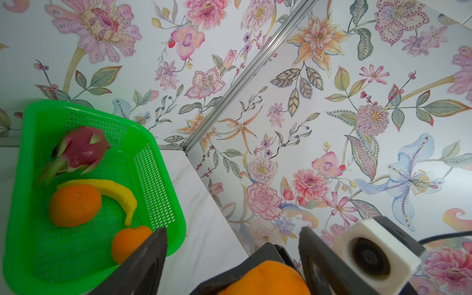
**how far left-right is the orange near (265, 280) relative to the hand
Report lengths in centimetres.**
Right 1.8 centimetres

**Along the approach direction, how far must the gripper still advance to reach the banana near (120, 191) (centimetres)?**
About 25.2 centimetres

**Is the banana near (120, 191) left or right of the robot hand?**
Left

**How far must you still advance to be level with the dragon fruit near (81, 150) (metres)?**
About 0.259 metres

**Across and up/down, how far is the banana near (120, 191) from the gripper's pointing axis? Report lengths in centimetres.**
Left 27.1 centimetres / down 19.0 centimetres

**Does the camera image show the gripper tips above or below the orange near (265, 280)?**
Above

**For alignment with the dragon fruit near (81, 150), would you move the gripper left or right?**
Left

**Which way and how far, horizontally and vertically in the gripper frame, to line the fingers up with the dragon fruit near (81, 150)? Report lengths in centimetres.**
Left 32.8 centimetres / down 8.7 centimetres

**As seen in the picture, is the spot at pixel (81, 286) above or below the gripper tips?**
Below

